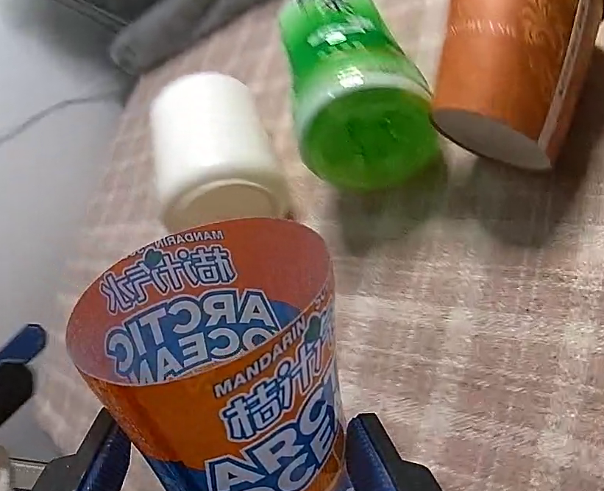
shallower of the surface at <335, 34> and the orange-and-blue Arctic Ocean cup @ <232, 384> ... The orange-and-blue Arctic Ocean cup @ <232, 384>
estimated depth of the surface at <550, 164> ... 0.148m
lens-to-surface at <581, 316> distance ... 0.136m
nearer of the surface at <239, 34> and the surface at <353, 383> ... The surface at <353, 383>
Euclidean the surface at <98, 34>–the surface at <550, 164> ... 0.589m
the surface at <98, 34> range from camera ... 0.533m
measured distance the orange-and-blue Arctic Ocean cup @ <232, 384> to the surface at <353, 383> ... 0.119m
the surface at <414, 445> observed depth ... 0.156m
